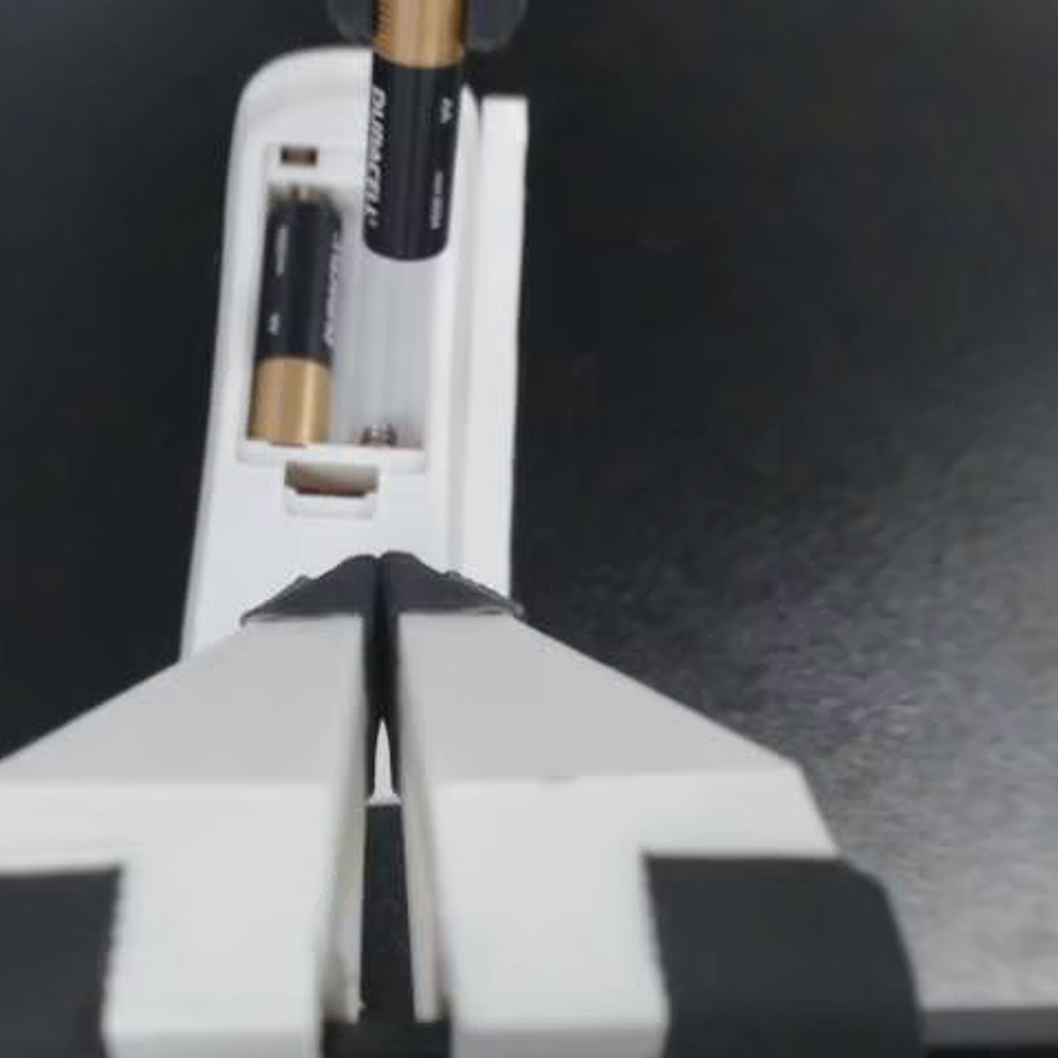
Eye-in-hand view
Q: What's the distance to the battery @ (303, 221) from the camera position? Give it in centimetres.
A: Its depth is about 25.2 cm.
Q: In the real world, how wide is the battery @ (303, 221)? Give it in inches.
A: Something like 0.5 in.
